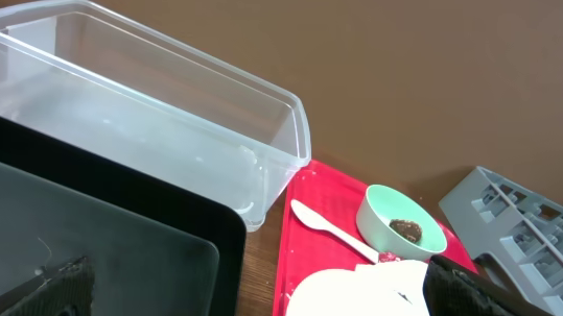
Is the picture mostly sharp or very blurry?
Mostly sharp

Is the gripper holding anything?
No, nothing visible

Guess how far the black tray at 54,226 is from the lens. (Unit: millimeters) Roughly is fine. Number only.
257

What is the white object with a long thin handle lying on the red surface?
A plastic knife or spoon

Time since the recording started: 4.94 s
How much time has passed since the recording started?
4.94 s

